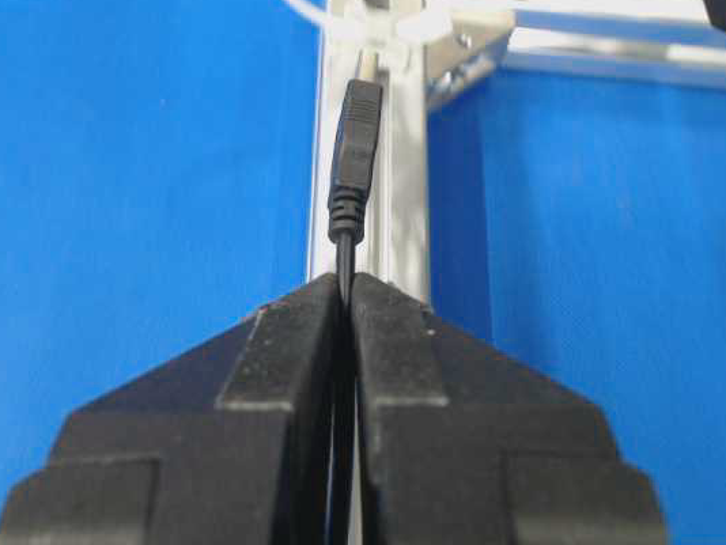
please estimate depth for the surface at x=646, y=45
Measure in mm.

281

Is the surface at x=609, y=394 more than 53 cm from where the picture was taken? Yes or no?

no

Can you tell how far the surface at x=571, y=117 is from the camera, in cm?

28.5

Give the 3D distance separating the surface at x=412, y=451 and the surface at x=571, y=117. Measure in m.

0.223

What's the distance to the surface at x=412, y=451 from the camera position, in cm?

8.1

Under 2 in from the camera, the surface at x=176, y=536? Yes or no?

no

